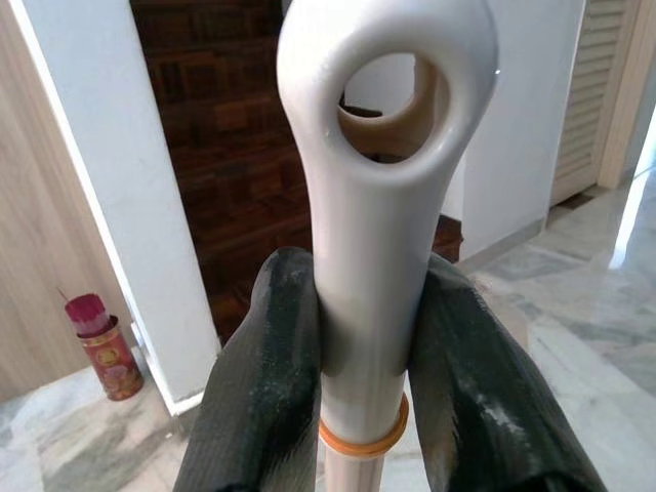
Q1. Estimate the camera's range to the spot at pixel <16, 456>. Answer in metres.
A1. 0.99 metres.

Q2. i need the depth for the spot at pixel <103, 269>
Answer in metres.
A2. 1.16 metres.

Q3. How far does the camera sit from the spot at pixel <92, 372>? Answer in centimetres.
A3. 121 centimetres.

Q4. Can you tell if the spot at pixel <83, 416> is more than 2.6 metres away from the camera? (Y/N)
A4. N.

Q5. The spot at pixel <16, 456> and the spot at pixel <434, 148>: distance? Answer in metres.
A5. 1.30 metres.

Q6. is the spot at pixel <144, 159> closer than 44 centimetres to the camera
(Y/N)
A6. N.

